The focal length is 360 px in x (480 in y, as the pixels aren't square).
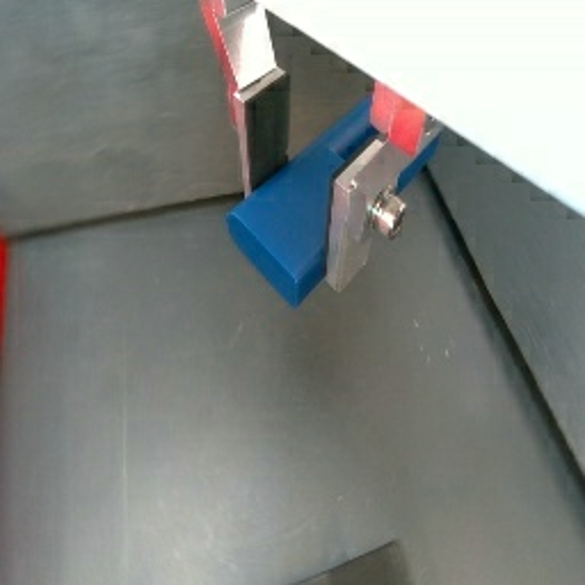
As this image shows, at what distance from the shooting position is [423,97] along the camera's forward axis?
69 mm

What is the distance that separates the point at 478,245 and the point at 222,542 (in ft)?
0.741

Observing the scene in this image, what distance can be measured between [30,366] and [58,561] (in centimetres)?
9.3

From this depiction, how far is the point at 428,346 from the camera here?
0.239 meters

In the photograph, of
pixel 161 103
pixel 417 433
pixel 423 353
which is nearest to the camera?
pixel 417 433

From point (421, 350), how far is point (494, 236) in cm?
8.4

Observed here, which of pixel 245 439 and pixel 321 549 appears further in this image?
pixel 245 439

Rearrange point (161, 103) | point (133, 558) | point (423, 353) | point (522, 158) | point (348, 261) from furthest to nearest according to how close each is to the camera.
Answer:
point (161, 103) → point (423, 353) → point (133, 558) → point (348, 261) → point (522, 158)

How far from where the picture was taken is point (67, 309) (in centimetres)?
24.4

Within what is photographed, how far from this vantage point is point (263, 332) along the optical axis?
0.790 ft

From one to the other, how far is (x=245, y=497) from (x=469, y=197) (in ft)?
0.743

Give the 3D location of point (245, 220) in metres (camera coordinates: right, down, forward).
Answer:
(-0.015, -0.021, 0.136)

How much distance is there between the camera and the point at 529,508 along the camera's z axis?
19.8 centimetres

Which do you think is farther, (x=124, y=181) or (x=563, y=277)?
(x=124, y=181)

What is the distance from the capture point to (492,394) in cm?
22.6

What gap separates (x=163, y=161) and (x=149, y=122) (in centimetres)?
2.3

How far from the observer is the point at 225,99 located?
26.9 cm

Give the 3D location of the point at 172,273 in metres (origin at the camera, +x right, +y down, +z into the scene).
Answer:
(-0.082, -0.011, 0.259)

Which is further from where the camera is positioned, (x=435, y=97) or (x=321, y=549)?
(x=321, y=549)

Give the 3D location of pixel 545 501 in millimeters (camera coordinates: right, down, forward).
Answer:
(146, 89, 199)

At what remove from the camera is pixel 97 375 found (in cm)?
22.4

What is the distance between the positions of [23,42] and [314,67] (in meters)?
0.203

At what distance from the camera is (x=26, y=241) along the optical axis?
0.880 ft
